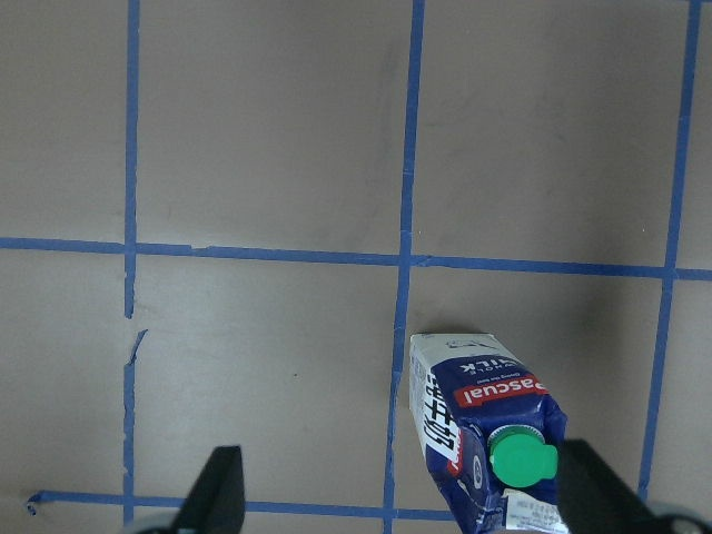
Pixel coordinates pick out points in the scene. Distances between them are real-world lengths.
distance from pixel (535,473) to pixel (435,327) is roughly 0.199 m
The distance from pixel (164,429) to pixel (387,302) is 0.239 m.
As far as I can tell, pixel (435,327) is 0.468 m from the camera.
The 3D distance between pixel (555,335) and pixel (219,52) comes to 0.388 m.
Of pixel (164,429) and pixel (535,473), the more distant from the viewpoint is pixel (164,429).
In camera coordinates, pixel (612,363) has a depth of 0.471 m.
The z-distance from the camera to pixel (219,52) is 0.440 m.
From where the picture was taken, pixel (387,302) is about 0.465 m away.
